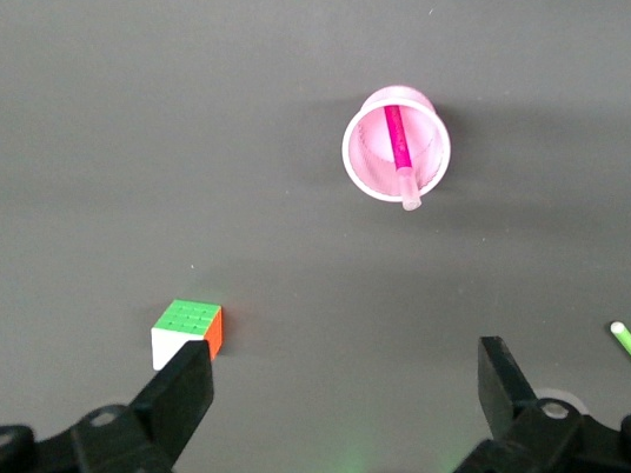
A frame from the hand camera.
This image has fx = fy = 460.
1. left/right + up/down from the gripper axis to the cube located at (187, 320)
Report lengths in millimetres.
Shift 211 mm left and 116 mm down.
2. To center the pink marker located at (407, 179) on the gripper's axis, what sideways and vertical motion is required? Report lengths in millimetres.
Go 37 mm right and 56 mm up.
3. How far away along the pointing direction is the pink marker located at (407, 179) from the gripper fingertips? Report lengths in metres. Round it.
0.23 m along the approach axis.
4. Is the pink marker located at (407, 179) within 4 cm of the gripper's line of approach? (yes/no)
No.
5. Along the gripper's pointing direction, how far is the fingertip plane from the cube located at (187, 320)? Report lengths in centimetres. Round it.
36 cm.
